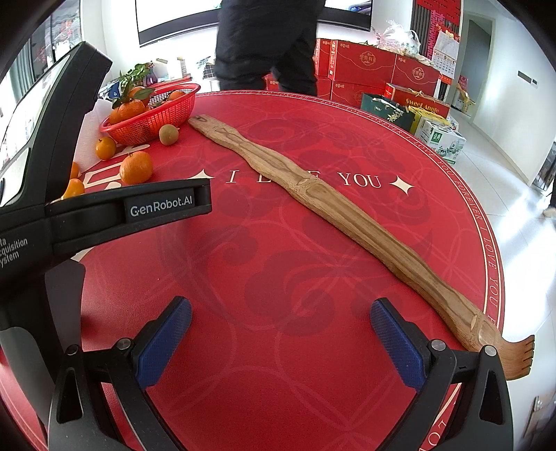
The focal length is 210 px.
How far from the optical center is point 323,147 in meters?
0.216

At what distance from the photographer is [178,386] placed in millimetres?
85

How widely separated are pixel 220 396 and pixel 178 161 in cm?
21.9

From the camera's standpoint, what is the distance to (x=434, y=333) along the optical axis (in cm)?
10.0

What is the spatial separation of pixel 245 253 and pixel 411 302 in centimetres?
11.3

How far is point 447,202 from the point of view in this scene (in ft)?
0.562

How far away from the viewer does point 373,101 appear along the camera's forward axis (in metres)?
0.930

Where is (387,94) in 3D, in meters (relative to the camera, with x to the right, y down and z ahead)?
(0.673, -0.897, 1.005)

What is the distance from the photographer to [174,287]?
12.1 cm

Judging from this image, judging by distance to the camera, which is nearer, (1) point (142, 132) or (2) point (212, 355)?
(2) point (212, 355)

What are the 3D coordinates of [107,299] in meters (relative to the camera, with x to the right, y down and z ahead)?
(-0.122, 0.044, 0.111)

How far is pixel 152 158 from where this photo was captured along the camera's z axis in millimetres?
215

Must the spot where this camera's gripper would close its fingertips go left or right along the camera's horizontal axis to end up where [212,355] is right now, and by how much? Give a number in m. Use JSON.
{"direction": "left", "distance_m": 0.037}

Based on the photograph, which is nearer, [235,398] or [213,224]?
[235,398]

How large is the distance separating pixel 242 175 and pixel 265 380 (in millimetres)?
162

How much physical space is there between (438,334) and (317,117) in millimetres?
295

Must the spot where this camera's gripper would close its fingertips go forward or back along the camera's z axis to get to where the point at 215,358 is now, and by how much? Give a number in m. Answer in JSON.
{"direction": "back", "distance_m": 0.032}

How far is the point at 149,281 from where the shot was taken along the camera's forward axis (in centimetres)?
12.3

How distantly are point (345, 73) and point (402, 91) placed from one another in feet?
1.220

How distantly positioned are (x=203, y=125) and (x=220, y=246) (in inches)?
7.60

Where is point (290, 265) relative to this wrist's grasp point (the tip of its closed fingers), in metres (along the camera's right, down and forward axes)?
(0.005, -0.019, 0.002)

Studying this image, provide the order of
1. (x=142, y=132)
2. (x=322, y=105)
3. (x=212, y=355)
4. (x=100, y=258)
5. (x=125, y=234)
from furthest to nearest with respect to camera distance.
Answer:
(x=322, y=105)
(x=142, y=132)
(x=100, y=258)
(x=212, y=355)
(x=125, y=234)

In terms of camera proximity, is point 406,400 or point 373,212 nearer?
point 406,400

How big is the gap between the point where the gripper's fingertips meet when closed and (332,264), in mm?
37

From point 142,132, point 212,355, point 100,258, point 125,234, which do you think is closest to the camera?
point 125,234

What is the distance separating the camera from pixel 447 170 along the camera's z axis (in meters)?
0.210

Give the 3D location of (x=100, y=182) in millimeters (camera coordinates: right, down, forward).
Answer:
(-228, -70, 195)
